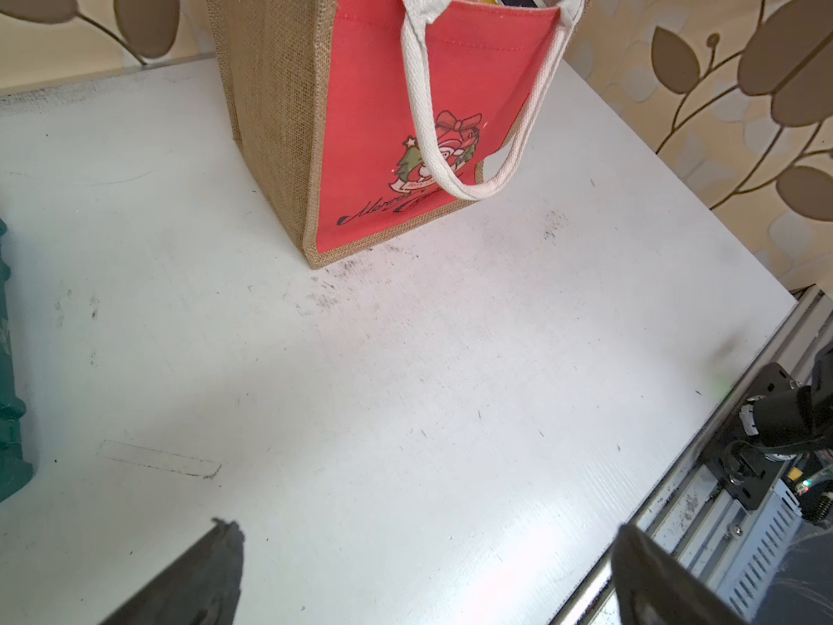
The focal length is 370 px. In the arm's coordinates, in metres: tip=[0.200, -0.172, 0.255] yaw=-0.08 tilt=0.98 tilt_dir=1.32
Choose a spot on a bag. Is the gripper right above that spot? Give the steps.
Bag: pixel (338, 115)
Where the gripper would land: (355, 545)
Offset right in the picture ≈ -0.047 m
Offset up in the picture ≈ 0.250 m
Picture right, in the arm's axes = (cos(yaw), sin(yaw)) = (cos(-0.08), sin(-0.08)) = (0.997, -0.080)
Picture up, in the arm's axes = (-sin(yaw), cos(yaw)) = (0.080, 0.997)
Move = offset right × picture right + offset up × picture up = -0.047 × (0.997, -0.080) + 0.250 × (0.080, 0.997) = (-0.027, 0.253) m
New position = tip + move = (0.200, -0.172) + (-0.027, 0.253) = (0.173, 0.081) m
Distance to move = √((-0.027)² + 0.253²) = 0.254 m
Lined up (within 0.02 m)? 0.254 ≥ 0.02, so no
